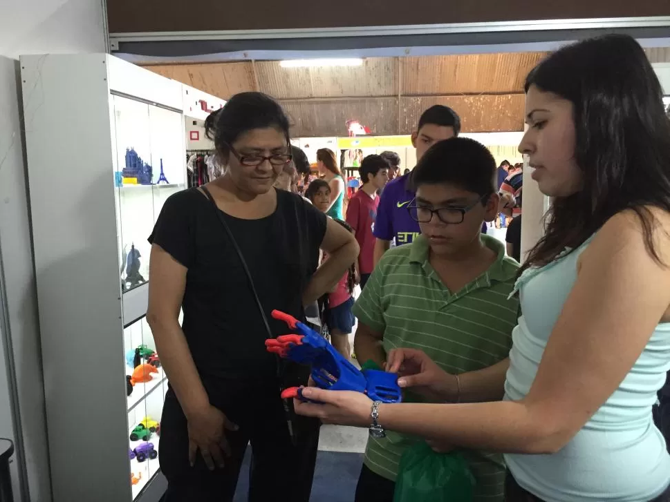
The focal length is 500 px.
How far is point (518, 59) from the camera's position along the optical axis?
22.0 feet

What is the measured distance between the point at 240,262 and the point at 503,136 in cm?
724

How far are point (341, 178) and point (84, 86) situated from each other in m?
2.91

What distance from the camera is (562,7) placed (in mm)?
2139

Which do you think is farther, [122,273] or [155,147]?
[155,147]

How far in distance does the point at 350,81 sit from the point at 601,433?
682 centimetres

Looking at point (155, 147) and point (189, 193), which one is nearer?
point (189, 193)

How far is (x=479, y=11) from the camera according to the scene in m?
2.17

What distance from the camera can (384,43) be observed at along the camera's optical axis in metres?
2.22

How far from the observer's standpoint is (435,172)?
3.90 feet

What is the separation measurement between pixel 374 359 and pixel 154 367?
5.10 feet

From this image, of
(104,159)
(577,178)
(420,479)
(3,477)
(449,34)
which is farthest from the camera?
(449,34)

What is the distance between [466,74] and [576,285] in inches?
272

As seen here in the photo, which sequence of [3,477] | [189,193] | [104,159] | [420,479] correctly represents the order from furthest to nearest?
1. [104,159]
2. [3,477]
3. [189,193]
4. [420,479]

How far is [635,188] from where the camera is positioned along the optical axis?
2.31 ft

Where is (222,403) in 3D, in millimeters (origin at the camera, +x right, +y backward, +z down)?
(-293, -1297, 397)

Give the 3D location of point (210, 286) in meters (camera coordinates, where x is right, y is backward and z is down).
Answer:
(-0.31, -1.26, 0.09)

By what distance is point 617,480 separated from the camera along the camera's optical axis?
2.46 ft

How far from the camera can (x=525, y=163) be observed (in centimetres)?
273

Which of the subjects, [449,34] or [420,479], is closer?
[420,479]

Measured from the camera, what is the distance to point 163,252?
3.94 feet

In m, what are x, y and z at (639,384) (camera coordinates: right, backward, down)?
(0.45, -0.74, 0.20)

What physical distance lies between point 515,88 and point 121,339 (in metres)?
6.76
